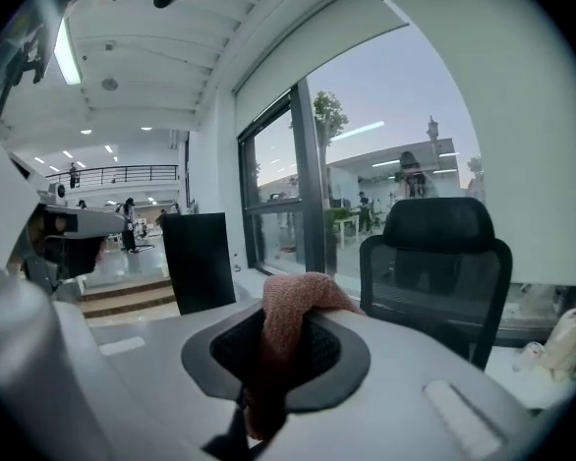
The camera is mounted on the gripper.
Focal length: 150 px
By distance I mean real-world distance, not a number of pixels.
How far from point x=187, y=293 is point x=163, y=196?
283.0 in

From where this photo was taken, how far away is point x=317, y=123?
32.6 in

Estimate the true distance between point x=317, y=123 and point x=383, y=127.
17.1 in

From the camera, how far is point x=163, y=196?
216.2 in

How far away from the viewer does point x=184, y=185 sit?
215.5 in

